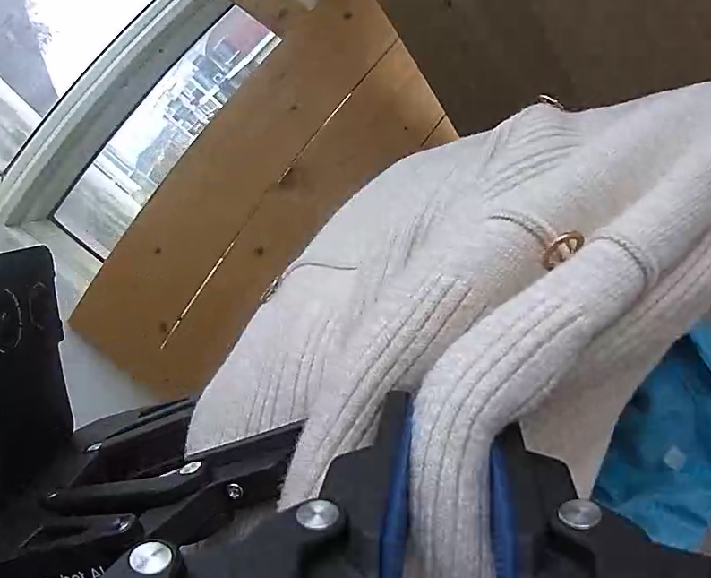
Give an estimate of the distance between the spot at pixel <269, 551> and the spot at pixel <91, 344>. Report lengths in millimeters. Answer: 458 mm
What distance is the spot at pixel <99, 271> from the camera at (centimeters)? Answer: 47.4 cm
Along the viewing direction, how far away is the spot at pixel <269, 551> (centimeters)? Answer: 7.8 cm
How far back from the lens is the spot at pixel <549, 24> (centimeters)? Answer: 32.2 cm
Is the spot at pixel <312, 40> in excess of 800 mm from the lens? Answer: no
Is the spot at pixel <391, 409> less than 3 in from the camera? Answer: no
